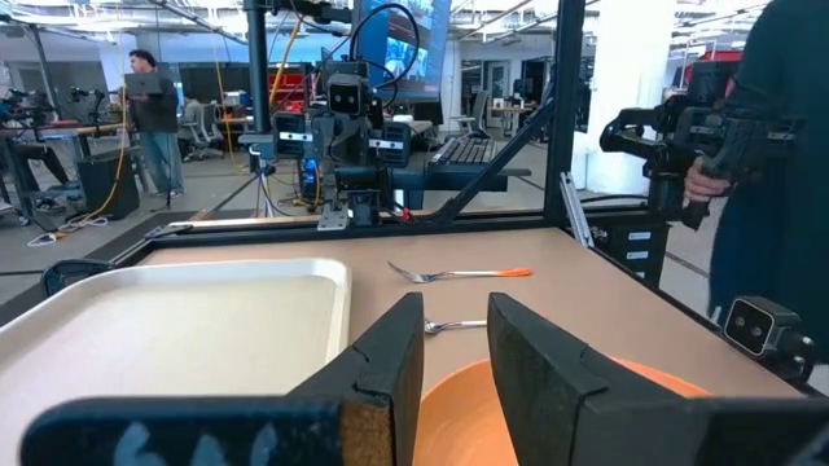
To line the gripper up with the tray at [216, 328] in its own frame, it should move 236 millimeters to the left and 200 millimeters down.
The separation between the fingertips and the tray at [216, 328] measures 435 millimeters.
